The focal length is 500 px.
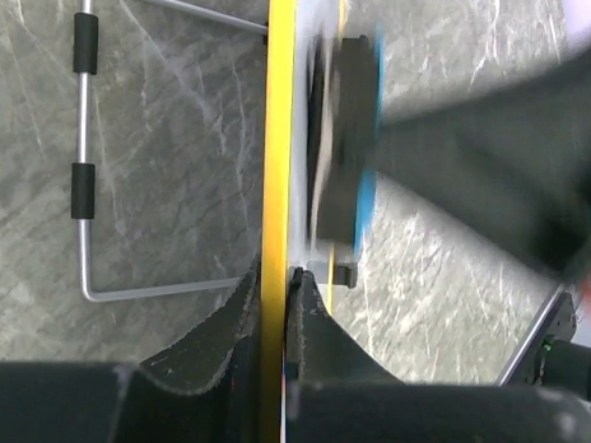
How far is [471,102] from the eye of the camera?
5.96 inches

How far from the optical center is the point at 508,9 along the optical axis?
1.627ft

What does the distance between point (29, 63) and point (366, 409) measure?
9.27 inches

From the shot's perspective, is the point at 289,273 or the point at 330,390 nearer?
the point at 330,390

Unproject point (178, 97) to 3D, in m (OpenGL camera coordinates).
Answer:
(-0.062, 0.066, -0.266)

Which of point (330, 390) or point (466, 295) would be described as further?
point (466, 295)

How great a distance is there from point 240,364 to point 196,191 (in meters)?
0.206

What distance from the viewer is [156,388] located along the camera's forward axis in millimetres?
41

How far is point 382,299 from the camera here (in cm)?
39.8

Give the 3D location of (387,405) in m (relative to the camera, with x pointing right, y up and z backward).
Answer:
(0.006, -0.012, -0.033)

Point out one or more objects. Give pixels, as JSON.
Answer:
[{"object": "wire stand", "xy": [83, 186]}]

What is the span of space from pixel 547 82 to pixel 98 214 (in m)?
0.200

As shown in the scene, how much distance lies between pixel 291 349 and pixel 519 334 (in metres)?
0.565

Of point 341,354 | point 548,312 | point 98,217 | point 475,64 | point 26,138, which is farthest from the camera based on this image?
point 548,312

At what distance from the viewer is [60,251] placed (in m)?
0.233

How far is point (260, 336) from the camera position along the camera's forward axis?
0.305 feet

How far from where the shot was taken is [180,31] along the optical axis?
0.863 ft

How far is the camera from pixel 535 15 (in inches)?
21.11
